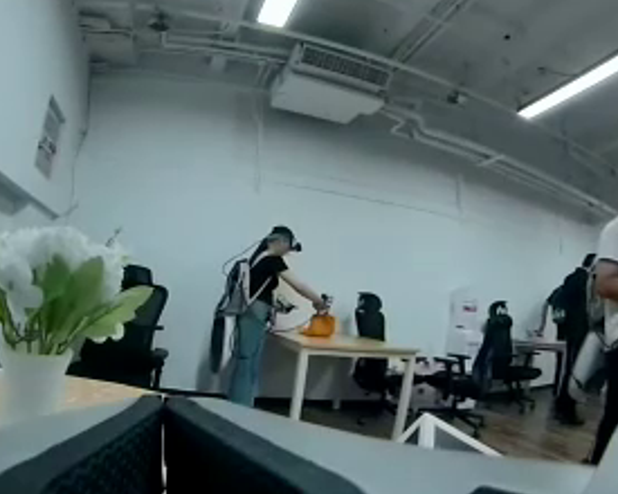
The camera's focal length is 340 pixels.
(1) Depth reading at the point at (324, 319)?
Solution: 2.66 m
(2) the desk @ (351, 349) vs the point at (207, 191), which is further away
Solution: The point at (207, 191)
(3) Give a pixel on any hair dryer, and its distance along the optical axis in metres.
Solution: No hair dryer in this image
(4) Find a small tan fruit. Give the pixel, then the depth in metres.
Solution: Small tan fruit not found
